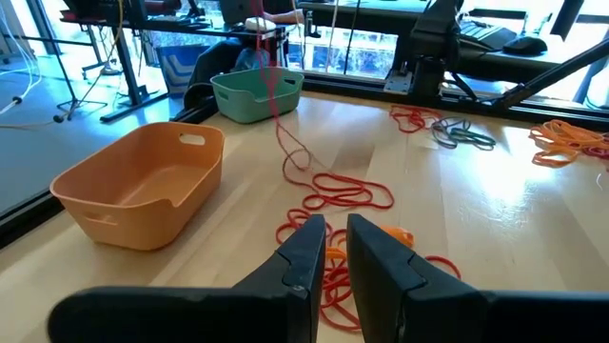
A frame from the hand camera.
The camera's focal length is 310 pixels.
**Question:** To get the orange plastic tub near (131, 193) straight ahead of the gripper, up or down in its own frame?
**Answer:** down

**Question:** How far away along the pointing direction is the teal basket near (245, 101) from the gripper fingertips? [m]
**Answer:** 0.402 metres

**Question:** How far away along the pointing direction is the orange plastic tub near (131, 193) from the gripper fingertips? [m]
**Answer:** 0.208 metres

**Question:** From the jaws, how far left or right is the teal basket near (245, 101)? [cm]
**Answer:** 10.9 centimetres to the left

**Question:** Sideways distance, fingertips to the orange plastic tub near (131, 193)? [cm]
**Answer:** 20.1 centimetres to the left

